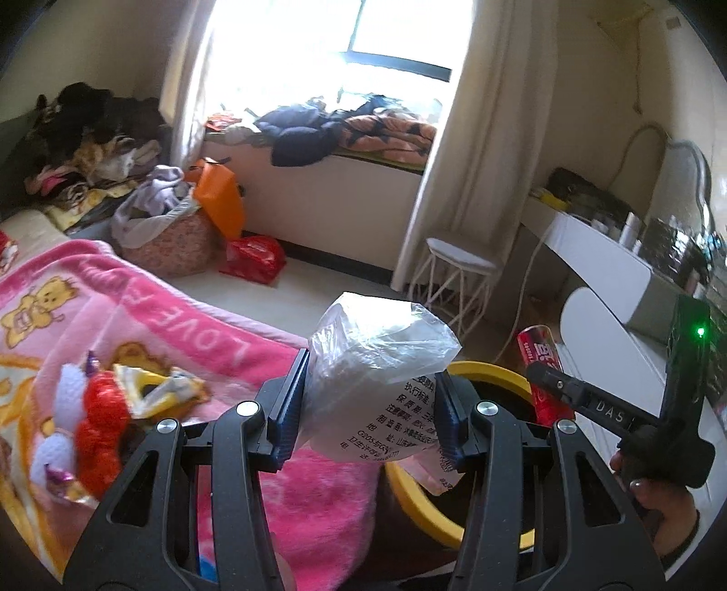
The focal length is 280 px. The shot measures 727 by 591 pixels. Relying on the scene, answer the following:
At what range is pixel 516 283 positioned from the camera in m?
1.301

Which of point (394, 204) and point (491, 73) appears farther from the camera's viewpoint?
point (394, 204)

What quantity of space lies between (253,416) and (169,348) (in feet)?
1.007

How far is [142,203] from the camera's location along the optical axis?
0.989m

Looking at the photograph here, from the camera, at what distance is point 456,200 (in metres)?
1.199

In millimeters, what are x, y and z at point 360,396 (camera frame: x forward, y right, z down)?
(92, -1, 37)

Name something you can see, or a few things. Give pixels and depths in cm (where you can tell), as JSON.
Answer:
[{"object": "soft toy", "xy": [91, 418]}, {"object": "yellow-rimmed trash bin", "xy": [492, 371], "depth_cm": 36.3}, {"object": "small wrapper", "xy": [150, 387], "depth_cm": 21.0}, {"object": "pink blanket", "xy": [181, 318], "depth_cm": 33.5}]

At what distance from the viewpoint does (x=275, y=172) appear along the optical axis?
1402 mm

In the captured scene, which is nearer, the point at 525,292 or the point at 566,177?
the point at 566,177

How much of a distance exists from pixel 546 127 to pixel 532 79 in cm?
25.1

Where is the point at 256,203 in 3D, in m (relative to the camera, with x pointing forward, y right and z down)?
(1.505, -0.633, -0.503)

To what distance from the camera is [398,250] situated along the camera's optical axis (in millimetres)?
1477

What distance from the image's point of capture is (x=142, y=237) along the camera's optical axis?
3.287 ft

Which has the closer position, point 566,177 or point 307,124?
point 566,177

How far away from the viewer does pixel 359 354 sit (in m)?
0.096

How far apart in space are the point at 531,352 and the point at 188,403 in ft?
1.138

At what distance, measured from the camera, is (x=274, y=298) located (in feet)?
4.214

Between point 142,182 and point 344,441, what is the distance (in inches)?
69.80
